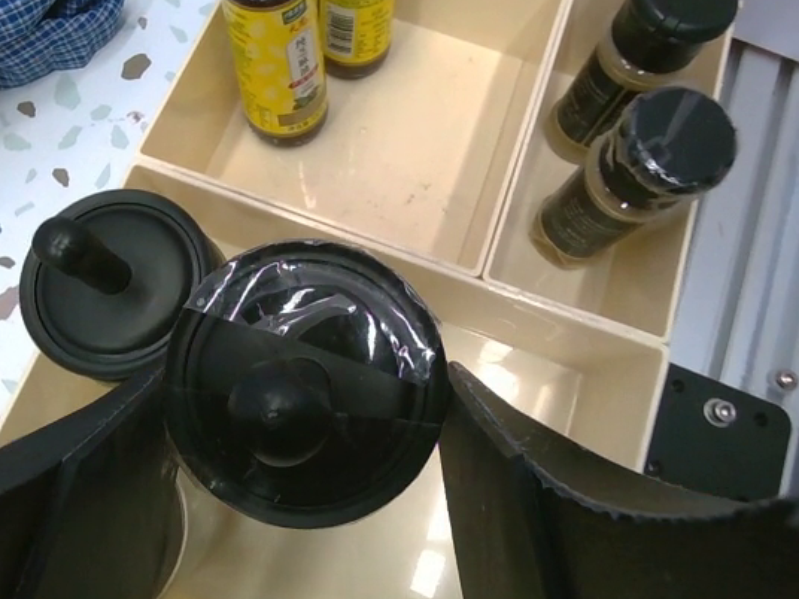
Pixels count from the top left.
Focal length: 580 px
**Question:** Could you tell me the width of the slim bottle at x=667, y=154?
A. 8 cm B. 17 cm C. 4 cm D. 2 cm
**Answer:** C

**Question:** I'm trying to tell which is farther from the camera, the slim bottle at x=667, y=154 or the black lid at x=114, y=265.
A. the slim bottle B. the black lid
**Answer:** A

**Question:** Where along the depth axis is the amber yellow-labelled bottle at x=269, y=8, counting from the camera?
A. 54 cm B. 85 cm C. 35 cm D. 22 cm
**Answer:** D

